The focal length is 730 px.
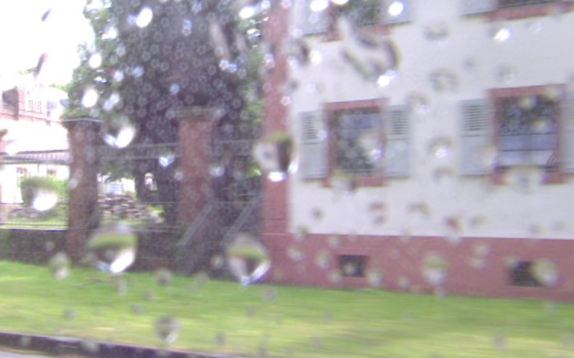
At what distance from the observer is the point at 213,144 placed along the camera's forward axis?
55.2ft

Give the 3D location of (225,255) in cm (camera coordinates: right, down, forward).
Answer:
(-126, 151, 1495)

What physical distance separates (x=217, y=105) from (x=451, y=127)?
553cm

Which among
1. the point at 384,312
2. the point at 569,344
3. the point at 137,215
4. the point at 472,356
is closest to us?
the point at 472,356

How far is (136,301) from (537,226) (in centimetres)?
774

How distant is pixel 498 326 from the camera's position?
29.2ft

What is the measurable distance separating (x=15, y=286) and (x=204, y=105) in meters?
7.00

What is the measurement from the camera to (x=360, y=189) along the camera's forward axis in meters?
15.4

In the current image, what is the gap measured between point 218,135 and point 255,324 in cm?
968

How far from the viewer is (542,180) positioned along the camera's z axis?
1409 cm

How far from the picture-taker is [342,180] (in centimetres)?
1553

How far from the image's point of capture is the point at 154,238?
17.0 metres

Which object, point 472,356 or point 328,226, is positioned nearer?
point 472,356

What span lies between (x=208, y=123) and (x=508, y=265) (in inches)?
273

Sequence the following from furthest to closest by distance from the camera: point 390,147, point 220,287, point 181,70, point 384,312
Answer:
point 181,70 > point 390,147 > point 220,287 > point 384,312

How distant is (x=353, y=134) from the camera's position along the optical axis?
19364 millimetres

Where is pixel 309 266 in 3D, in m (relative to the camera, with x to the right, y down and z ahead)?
(0.43, 1.77, 15.62)

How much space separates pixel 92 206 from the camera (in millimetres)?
18071

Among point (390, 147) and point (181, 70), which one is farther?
point (181, 70)

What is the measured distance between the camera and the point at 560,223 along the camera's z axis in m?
14.0

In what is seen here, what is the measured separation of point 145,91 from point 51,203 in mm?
6616

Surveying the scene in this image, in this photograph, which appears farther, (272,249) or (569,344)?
(272,249)

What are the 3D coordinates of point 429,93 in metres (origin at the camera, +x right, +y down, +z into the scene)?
(2.69, -1.57, 14.93)
